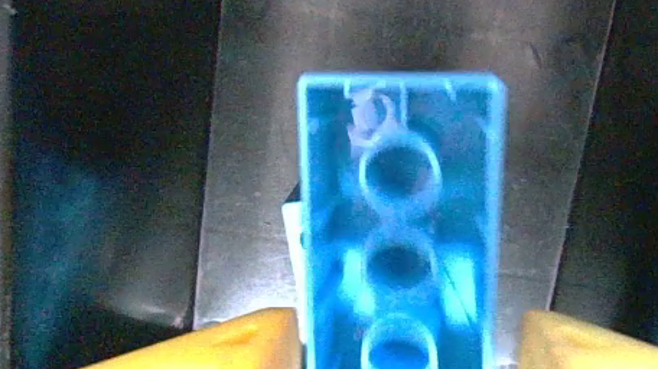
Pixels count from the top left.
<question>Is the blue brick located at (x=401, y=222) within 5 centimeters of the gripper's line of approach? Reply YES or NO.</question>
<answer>YES</answer>
